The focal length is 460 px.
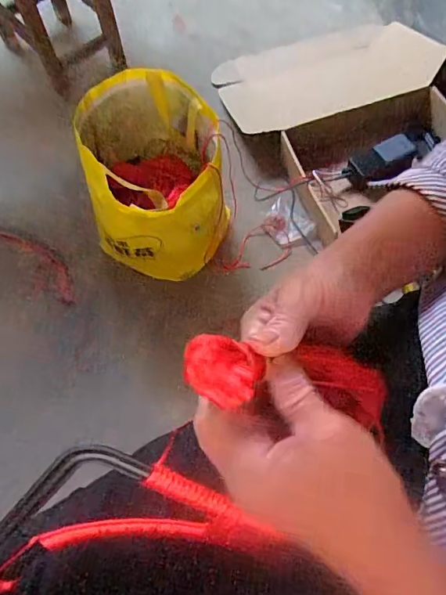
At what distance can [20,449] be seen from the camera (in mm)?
709

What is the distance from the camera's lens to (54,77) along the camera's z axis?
1.02 metres

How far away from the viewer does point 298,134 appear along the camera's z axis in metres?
0.89

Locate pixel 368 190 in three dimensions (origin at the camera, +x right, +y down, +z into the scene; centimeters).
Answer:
(28.1, -20.6, 87.8)

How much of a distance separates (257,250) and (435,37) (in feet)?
1.71

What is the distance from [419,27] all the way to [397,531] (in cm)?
99.7

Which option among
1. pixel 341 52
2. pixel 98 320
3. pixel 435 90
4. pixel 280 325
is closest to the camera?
pixel 280 325

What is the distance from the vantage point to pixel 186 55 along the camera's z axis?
110.5 cm

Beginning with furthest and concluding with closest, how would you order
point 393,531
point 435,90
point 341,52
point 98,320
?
point 341,52
point 435,90
point 98,320
point 393,531

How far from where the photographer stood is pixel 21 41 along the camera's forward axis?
1.03 m

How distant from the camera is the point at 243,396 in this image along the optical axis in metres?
0.23

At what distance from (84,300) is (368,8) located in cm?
88.7

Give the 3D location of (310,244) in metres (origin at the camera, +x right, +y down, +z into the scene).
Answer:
(0.159, -0.096, 0.832)

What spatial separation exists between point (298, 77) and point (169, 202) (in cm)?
50.0

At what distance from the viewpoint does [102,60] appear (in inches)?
42.35

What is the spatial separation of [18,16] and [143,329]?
2.411 feet

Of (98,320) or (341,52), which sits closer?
(98,320)

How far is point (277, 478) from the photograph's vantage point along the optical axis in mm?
233

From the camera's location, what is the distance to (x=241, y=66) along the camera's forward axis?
3.454 ft

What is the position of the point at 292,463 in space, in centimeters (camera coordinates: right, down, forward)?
(3.6, 8.5, 23.5)

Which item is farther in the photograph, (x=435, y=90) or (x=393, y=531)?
(x=435, y=90)

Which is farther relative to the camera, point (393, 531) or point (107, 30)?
point (107, 30)

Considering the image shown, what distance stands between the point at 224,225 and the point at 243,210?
5.0cm
